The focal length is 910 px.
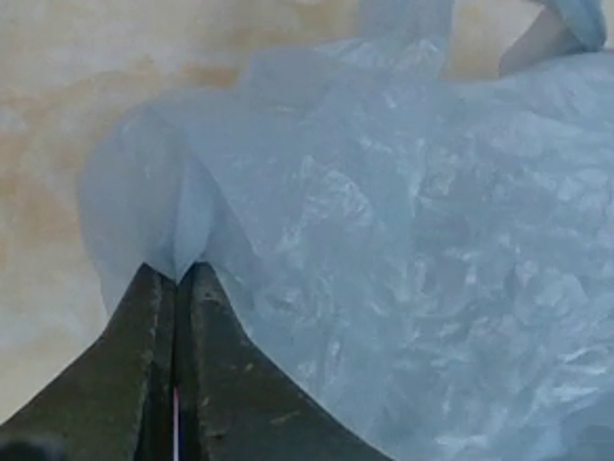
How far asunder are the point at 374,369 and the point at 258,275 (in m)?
0.04

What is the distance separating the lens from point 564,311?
7.86 inches

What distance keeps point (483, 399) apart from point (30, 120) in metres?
0.17

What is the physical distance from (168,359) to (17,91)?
0.684 feet

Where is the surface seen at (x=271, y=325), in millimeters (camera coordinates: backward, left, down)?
(-156, 7, 16)

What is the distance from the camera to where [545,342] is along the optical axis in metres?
0.20

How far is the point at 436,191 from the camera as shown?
18.1cm

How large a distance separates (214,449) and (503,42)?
32.3 cm

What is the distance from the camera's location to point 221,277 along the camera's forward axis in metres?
0.15

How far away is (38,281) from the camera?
0.945ft

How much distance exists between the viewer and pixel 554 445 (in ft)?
0.70

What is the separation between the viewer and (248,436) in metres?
0.08

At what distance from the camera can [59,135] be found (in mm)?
293

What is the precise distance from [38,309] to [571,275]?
16.8 cm

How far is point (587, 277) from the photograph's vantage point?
201 mm

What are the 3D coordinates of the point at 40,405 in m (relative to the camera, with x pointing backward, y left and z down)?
(-0.089, 0.027, 0.017)

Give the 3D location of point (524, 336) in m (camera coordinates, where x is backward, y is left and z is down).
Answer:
(-0.196, -0.044, 0.021)

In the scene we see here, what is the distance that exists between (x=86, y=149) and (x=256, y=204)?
16.0 cm
